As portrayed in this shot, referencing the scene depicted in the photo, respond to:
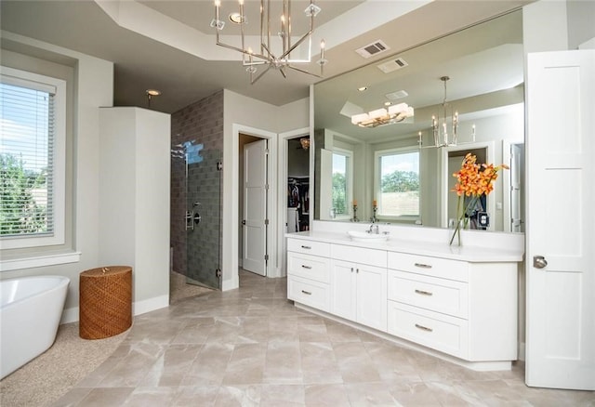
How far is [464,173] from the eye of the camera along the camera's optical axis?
93.4 inches

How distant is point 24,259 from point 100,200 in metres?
0.82

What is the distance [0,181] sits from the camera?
2.68m

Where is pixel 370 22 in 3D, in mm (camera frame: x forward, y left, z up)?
(2520, -648, 1606)

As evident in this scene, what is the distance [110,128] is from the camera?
121 inches

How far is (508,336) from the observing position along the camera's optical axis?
2055mm

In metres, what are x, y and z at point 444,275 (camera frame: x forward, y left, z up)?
(2.16, -1.12, -0.55)

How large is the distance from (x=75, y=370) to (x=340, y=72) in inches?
147

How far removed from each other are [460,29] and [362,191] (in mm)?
1712

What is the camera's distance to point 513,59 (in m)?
2.24

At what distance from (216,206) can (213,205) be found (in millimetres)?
76

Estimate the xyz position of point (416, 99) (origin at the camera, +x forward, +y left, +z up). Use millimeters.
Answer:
(2750, -1158, 1005)

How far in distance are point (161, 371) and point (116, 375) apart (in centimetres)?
30

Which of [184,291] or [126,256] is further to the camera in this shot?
[184,291]

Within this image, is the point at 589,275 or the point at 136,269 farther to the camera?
the point at 136,269

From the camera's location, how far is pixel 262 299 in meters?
3.60

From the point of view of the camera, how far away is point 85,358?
2258 millimetres

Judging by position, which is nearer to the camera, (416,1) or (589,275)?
(589,275)

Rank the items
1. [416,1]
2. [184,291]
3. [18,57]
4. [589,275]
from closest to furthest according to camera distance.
[589,275]
[416,1]
[18,57]
[184,291]

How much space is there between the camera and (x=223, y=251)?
3990mm

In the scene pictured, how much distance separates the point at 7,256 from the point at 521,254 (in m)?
4.40

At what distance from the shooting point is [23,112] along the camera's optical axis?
280 centimetres

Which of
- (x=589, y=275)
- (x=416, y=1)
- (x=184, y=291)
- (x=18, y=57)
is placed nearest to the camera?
(x=589, y=275)
